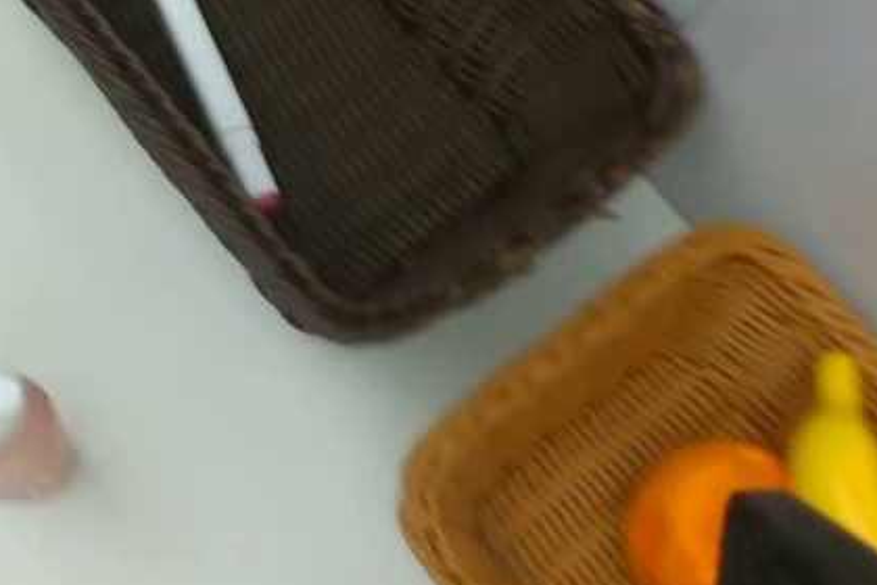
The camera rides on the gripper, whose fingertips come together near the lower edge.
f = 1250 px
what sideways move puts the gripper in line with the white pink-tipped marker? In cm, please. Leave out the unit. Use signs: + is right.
-2.8
